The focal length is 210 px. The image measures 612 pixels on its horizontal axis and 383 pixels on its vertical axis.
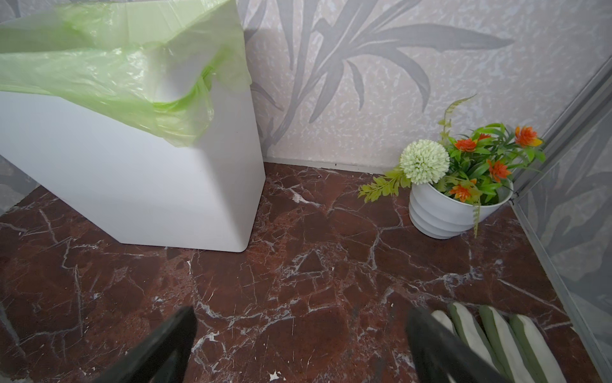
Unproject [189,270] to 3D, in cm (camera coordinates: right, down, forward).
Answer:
(-19.6, 13.1, 38.9)

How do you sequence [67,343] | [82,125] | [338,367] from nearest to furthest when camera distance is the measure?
[82,125], [338,367], [67,343]

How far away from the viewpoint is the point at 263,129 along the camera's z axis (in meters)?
0.557

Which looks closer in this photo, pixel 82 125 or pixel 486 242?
pixel 82 125

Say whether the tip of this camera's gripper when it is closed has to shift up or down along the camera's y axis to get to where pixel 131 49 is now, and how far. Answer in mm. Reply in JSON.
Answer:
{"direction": "up", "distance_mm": 148}

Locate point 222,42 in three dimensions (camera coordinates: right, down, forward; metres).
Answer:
(-0.089, -0.166, 0.254)

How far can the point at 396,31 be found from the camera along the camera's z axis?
1.197ft

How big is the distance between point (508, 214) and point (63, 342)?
0.803m

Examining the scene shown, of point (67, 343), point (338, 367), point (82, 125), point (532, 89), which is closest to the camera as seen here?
point (82, 125)

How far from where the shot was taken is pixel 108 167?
0.248 metres

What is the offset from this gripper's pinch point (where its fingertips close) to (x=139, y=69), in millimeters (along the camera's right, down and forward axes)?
(-117, -137, 67)

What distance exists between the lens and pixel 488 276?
354 millimetres

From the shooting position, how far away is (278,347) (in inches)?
12.15

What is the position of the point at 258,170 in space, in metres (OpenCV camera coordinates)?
(-0.084, -0.044, 0.458)

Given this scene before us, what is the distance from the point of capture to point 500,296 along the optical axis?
334 millimetres

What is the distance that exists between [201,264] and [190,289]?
0.043m

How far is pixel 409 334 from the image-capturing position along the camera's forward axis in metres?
0.091

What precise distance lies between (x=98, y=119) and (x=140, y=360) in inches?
8.71

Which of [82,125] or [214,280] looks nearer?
[82,125]

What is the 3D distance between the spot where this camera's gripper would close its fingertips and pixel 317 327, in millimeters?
267

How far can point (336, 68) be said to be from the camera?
1.392ft

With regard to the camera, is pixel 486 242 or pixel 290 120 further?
pixel 290 120

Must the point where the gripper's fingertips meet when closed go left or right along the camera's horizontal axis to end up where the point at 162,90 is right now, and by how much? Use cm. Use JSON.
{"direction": "left", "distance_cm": 10.9}

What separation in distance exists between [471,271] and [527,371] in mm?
125

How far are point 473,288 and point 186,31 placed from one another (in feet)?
1.628

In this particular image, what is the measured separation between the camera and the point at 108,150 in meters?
0.227

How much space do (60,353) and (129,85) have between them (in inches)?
15.87
